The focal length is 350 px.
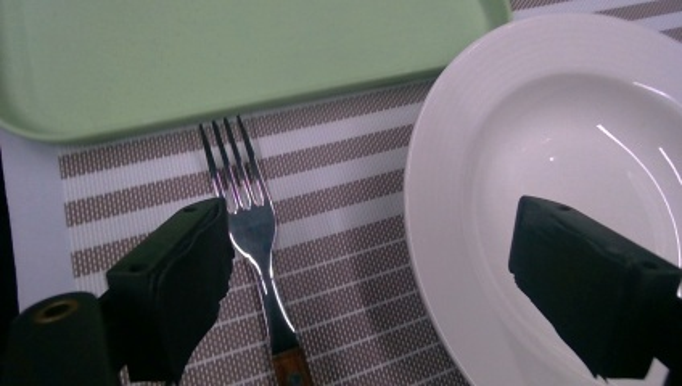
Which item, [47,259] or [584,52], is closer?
[47,259]

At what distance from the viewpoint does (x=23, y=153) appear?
0.510ft

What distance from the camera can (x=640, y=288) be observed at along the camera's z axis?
62 millimetres

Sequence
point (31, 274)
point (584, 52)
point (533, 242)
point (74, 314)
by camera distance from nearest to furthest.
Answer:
point (74, 314), point (533, 242), point (31, 274), point (584, 52)

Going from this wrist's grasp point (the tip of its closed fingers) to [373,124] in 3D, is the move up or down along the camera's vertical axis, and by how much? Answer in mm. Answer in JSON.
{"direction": "up", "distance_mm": 43}

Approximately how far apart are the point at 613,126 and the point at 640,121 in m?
0.01

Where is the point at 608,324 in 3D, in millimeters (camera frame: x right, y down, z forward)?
(52, 25, 67)

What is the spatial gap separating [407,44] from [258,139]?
101 mm

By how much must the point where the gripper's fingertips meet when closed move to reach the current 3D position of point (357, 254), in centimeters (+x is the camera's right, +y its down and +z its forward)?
(0.0, 2.3, 5.5)

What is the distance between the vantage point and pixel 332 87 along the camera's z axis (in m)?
0.17

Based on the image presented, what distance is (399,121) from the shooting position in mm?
190

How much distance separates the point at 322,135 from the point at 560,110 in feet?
0.43

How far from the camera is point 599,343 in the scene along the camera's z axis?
0.07 metres

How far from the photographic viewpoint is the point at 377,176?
179 mm

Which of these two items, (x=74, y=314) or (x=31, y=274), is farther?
(x=31, y=274)

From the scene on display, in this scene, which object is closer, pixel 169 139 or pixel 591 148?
pixel 169 139

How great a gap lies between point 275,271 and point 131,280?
10.2 cm

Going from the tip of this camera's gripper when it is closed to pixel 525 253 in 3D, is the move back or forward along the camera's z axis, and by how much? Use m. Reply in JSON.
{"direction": "back", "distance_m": 0.022}

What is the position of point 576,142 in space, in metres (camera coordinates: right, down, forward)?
(0.132, -0.028, 0.194)

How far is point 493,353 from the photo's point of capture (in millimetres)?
136

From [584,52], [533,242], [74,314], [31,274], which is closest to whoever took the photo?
[74,314]

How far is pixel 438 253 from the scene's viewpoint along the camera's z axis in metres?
0.14

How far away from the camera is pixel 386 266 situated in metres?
0.17

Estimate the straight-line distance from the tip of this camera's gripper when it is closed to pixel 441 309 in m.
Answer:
0.05

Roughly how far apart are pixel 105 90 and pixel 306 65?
99 mm

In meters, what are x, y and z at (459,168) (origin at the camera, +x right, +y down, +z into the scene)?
(0.053, -0.011, 0.155)

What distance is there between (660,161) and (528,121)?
0.08 meters
